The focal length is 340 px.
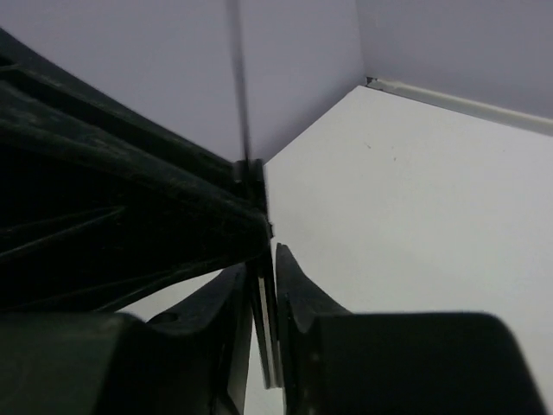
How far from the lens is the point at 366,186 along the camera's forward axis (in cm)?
49.6

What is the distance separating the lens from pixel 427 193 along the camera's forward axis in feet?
1.498

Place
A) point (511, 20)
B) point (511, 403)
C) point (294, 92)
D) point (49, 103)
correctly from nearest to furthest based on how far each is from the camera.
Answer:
point (511, 403), point (49, 103), point (511, 20), point (294, 92)

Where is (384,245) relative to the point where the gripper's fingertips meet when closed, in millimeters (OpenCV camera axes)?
(138, 25, 278)

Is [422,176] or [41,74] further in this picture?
[422,176]

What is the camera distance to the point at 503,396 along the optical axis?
29 mm

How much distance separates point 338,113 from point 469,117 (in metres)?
0.215

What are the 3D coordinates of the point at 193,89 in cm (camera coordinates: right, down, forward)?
(-11.9, -17.0, 48.2)

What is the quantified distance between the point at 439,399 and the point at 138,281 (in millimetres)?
79

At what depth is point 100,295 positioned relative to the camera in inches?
3.41

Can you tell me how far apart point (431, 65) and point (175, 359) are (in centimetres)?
63.8

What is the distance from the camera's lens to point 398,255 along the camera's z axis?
0.412m

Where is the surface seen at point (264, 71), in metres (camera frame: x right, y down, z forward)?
(-0.021, -0.221, 0.544)

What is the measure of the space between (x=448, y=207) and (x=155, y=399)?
0.455 m

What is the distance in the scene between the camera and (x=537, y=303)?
0.334 metres

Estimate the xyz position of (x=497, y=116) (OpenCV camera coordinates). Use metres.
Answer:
(0.333, -0.142, 0.514)

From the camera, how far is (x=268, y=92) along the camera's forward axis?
1.865 ft

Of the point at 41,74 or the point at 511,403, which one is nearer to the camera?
the point at 511,403

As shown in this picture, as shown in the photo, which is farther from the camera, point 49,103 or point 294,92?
point 294,92

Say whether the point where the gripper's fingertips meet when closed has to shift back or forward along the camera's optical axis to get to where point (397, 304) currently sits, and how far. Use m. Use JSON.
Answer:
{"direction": "forward", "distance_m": 0.227}

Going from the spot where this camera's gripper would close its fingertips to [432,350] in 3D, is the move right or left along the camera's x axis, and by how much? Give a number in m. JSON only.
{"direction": "right", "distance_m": 0.020}

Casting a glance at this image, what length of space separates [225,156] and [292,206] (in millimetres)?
148

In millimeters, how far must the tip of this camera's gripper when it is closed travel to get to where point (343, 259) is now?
300

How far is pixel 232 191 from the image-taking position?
0.309 ft

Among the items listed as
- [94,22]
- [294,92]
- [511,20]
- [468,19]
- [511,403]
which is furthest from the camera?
[294,92]

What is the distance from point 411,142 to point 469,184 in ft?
0.381

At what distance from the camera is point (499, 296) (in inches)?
13.70
